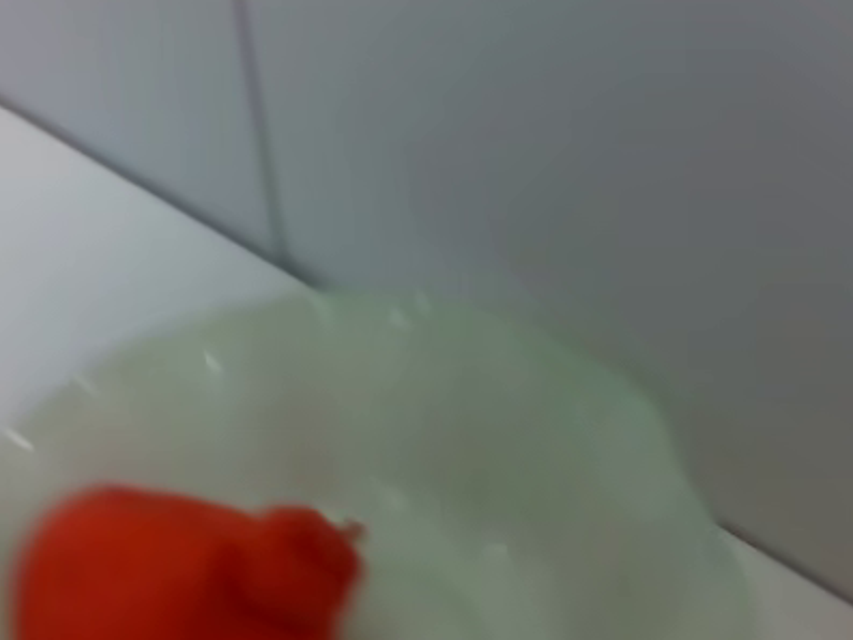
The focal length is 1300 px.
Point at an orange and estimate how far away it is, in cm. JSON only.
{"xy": [183, 611], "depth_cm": 31.4}
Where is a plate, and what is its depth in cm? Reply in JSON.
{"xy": [503, 449], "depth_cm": 39.5}
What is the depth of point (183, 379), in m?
0.394
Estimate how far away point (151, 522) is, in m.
0.322
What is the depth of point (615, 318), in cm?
38.9
